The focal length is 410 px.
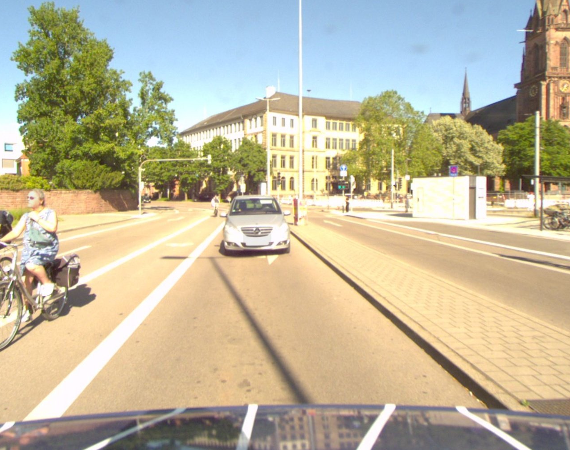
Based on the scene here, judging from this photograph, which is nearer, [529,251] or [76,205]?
[529,251]

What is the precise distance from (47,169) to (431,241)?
203 ft

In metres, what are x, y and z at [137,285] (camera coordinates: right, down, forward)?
(-2.92, 1.18, 7.81)

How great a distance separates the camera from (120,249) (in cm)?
1343

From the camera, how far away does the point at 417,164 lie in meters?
70.7

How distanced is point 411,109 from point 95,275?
72522mm

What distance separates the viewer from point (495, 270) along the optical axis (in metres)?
9.38

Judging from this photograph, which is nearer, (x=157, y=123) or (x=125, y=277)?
(x=125, y=277)

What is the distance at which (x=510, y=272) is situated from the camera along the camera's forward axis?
9199 millimetres

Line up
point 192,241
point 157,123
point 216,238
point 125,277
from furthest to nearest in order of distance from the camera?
point 157,123 → point 216,238 → point 192,241 → point 125,277

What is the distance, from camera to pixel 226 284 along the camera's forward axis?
25.8 ft

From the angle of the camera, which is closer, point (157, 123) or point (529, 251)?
point (529, 251)

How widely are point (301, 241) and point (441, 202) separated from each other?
56.5 ft

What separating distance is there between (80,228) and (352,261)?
17420 millimetres

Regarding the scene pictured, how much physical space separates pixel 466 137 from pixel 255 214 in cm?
7619

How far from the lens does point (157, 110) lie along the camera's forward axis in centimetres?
4366

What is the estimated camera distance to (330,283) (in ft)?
25.2

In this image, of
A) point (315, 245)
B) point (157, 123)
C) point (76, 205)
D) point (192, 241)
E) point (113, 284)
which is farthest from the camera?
point (157, 123)

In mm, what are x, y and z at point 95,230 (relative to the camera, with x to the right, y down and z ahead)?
(-10389, 298, 21379)

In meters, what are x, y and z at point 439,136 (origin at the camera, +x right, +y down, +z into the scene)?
(27.55, -16.24, 75.27)

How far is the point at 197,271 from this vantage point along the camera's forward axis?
363 inches

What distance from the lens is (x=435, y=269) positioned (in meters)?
9.40

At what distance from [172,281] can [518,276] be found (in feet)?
23.2
